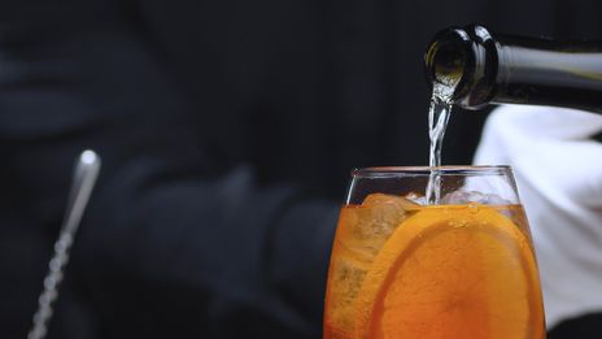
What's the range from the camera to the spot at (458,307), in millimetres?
about 604 millimetres

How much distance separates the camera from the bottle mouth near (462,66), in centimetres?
about 59.6 centimetres

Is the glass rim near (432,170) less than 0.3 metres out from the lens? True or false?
false

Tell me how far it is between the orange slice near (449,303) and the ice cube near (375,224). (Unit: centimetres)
about 4.2 centimetres

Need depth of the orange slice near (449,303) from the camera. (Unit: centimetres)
about 60.3 centimetres

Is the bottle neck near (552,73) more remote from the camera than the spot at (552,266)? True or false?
false

